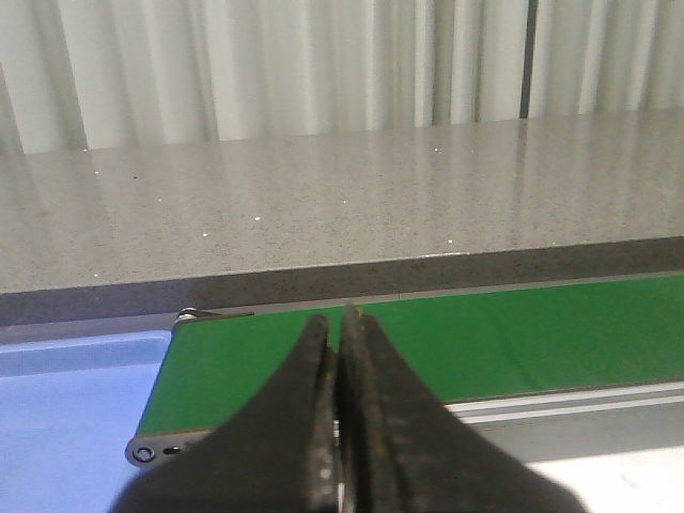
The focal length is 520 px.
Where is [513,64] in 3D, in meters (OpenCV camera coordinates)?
(0.365, -0.360, 1.130)

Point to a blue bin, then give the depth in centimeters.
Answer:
[64, 418], 50.7 centimeters

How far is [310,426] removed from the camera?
0.07 meters

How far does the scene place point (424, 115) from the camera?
1159 millimetres

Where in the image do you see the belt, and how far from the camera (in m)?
(513,337), 0.465 m

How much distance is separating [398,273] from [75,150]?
884mm

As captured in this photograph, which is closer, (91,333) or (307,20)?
(91,333)

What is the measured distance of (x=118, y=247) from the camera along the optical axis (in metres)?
0.65

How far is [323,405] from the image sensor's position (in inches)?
3.32

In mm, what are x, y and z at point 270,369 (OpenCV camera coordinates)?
(-61, 116, 447)

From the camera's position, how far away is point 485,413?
40.1 centimetres

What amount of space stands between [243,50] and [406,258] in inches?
27.61

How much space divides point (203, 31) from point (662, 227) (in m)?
0.88

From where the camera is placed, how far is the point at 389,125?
1.17 m

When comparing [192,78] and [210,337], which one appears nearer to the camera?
[210,337]

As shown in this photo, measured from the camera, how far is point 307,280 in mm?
571

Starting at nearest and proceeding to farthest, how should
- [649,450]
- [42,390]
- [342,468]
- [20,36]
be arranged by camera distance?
[342,468]
[649,450]
[42,390]
[20,36]

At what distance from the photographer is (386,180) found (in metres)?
0.83

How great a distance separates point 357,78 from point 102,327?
758mm
